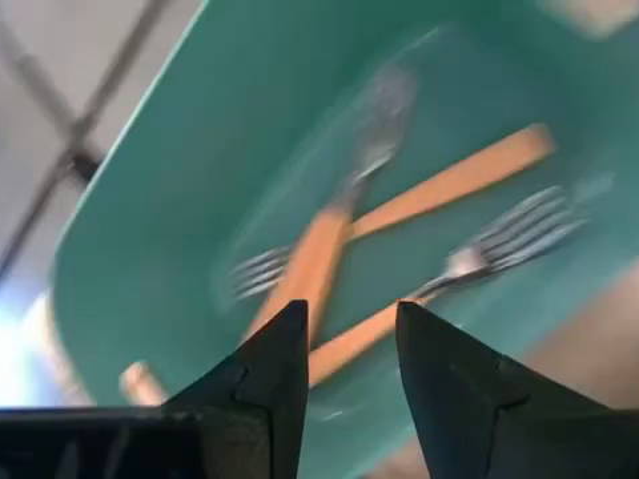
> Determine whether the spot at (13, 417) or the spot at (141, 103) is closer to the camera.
The spot at (13, 417)
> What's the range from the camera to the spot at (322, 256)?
~27.5 centimeters
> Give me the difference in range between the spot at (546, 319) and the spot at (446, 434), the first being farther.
~9.6 centimeters
